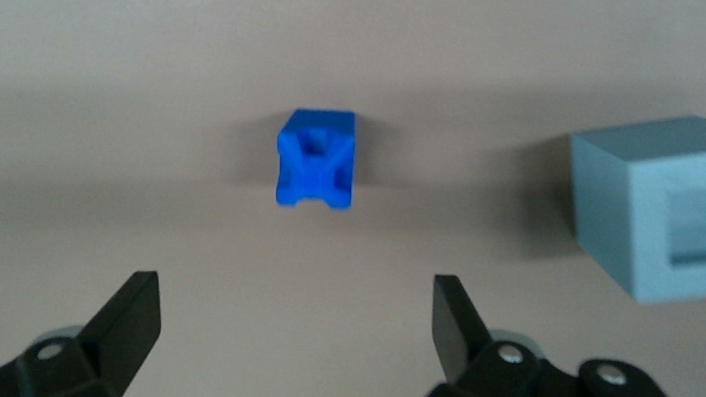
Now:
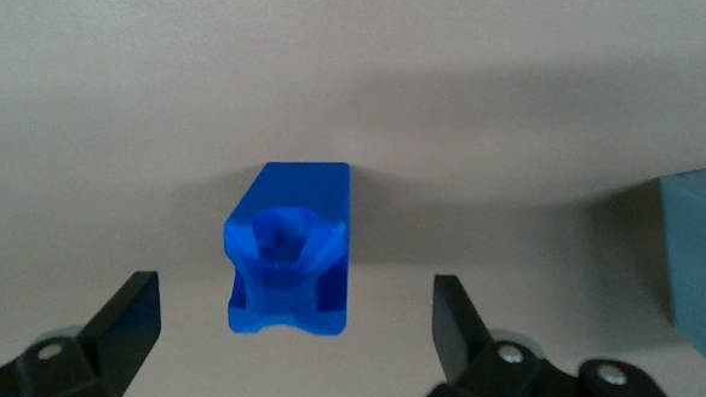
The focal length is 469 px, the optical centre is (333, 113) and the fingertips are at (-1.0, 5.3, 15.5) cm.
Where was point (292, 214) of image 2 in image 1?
[319, 134]
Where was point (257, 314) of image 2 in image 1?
[297, 191]
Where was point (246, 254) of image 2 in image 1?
[291, 153]
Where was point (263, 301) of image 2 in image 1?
[301, 184]
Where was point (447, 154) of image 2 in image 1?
[423, 109]
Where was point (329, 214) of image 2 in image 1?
[346, 131]
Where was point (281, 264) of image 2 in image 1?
[314, 160]
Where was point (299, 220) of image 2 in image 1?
[323, 139]
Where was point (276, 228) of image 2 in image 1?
[308, 143]
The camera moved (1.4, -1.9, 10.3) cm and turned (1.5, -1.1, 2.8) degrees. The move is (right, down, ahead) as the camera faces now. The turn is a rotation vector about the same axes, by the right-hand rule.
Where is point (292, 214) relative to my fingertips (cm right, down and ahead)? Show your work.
Same point in image 1: (319, 134)
Lens distortion: small
Without the rotation = (319, 134) rotated by (-1.5, 1.1, -2.8) degrees = (329, 147)
Disparity in y = 147 − 214 = -67 px
Pixels from centre = 147 − 113 = 34 px
Depth = (focal length × move down − pixels from centre × move ahead) / disparity = (469 × (-1.9) − 34 × 10.3) / (-67) = (-891.1 − 350.2) / (-67) = -1241.3 / (-67) = 18.5 cm
Right of the camera = (x − centre x) × depth / focal length = (292 − 333) × 18.5 / 469 = -1.6 cm
Down from the camera = (y − centre y) × depth / focal length = (214 − 113) × 18.5 / 469 = 4.0 cm
From the fingertips = (right, down, depth) − fingertips = (-1.6, 4.0, 18.5) − (-1.0, 5.3, 15.5) = (-0.6, -1.3, 3.0) cm
If I closed now, would that point be between the fingertips? no
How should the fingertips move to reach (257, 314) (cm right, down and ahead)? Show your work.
Same point in image 1: (297, 191)
Lens distortion: small
Without the rotation = (297, 191) rotated by (-1.5, 1.1, -2.8) degrees = (310, 205)
Disparity in y = 205 − 314 = -109 px
Pixels from centre = 205 − 113 = 92 px
Depth = (focal length × move down − pixels from centre × move ahead) / disparity = (469 × (-1.9) − 92 × 10.3) / (-109) = (-891.1 − 947.6) / (-109) = -1838.7 / (-109) = 16.9 cm
Right of the camera = (x − centre x) × depth / focal length = (257 − 333) × 16.9 / 469 = -2.7 cm
Down from the camera = (y − centre y) × depth / focal length = (314 − 113) × 16.9 / 469 = 7.2 cm
From the fingertips = (right, down, depth) − fingertips = (-2.7, 7.2, 16.9) − (-1.0, 5.3, 15.5) = (-1.7, 1.9, 1.4) cm
If I closed now, would that point be between the fingertips? no
